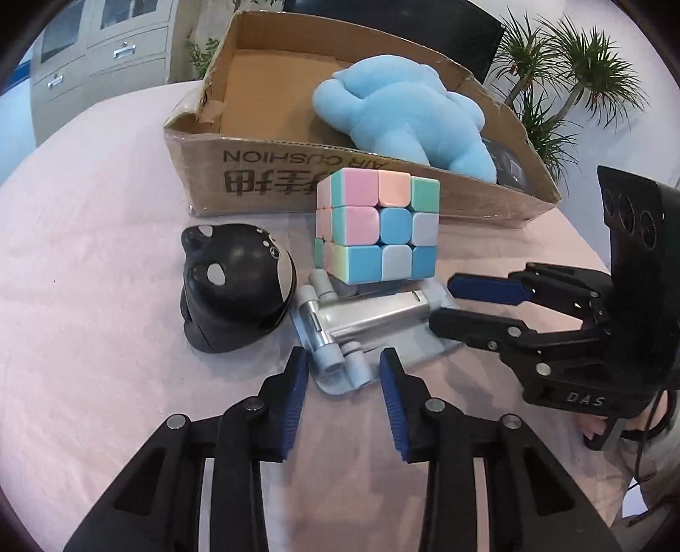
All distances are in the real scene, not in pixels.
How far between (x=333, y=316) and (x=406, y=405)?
59 millimetres

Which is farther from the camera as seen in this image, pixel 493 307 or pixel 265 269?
pixel 493 307

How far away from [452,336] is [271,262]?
10.1 cm

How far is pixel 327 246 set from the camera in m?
0.14

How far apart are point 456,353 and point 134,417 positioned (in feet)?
0.63

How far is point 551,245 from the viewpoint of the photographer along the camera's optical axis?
321 millimetres

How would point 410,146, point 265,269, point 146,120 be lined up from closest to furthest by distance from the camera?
point 265,269 → point 410,146 → point 146,120

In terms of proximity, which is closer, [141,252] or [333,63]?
[141,252]

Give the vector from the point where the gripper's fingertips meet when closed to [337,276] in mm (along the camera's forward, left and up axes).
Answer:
(1, 1, 40)

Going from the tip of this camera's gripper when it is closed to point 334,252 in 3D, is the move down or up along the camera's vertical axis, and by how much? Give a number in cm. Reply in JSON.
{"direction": "up", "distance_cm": 5.2}

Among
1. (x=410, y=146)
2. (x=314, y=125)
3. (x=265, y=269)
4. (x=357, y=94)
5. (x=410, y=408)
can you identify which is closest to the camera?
(x=410, y=408)

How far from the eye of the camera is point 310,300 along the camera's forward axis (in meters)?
0.13

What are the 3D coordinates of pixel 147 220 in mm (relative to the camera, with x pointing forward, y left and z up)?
(163, 154, 52)

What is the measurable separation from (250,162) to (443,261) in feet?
0.54

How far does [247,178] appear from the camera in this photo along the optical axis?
0.472 feet

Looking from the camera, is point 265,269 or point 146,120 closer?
point 265,269

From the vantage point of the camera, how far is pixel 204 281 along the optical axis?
8.6 centimetres

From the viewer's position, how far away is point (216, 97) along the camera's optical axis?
0.16 meters

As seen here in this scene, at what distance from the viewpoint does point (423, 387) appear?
0.282ft

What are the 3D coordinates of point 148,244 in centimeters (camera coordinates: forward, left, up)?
(15.0, 13.8, 3.0)

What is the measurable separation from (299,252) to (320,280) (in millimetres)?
46

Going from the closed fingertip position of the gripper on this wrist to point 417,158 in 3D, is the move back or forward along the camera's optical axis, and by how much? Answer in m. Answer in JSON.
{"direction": "forward", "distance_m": 0.047}

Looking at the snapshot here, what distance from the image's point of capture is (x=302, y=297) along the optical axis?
5.07 inches

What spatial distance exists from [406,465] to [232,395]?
0.307 feet

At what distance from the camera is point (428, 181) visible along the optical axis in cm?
12.6

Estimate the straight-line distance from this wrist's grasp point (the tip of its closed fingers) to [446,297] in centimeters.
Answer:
7.3

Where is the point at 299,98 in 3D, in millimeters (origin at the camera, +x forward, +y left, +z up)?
(249, 48, 220)
